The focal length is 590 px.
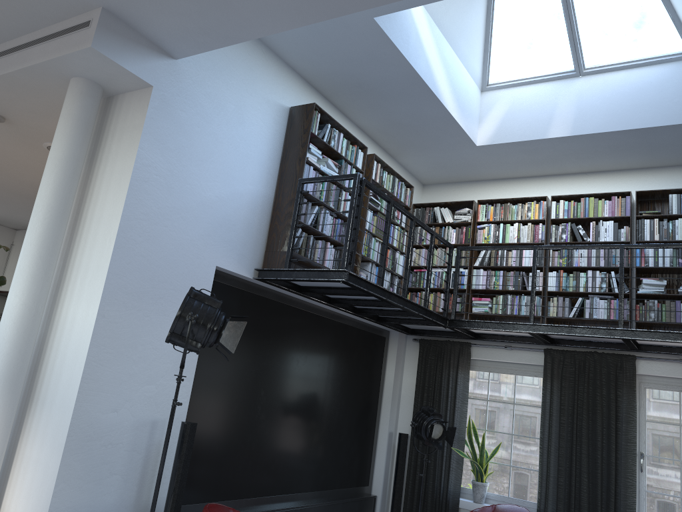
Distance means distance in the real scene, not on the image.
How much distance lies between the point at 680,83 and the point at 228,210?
4.58m

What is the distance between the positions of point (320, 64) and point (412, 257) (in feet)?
10.1

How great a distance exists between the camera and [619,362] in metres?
6.26

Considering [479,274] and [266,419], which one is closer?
[266,419]

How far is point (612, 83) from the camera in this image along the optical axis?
6.21 m

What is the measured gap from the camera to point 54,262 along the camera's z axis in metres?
4.09

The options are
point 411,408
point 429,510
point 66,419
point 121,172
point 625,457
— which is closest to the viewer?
point 66,419

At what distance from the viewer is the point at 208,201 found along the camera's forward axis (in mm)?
4755

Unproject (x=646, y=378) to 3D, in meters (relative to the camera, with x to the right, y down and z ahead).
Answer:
(3.25, 1.55, 6.28)

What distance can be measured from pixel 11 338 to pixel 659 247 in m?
5.49

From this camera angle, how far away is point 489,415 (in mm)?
7023

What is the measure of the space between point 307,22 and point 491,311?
447 cm

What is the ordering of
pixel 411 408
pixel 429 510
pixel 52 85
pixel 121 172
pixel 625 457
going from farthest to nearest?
pixel 411 408
pixel 429 510
pixel 625 457
pixel 52 85
pixel 121 172

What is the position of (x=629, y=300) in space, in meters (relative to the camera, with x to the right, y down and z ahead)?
(3.15, 0.74, 6.46)

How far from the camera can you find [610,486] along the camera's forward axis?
592cm

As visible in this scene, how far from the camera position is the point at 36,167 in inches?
260

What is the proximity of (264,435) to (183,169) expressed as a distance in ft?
8.43

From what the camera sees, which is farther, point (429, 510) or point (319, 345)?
point (429, 510)

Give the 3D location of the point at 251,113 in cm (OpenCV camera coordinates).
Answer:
(-79, -105, 522)

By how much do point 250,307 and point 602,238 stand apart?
3.96 m

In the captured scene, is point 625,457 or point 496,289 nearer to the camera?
point 625,457

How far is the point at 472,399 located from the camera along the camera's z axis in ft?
23.5

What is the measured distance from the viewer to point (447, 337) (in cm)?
735
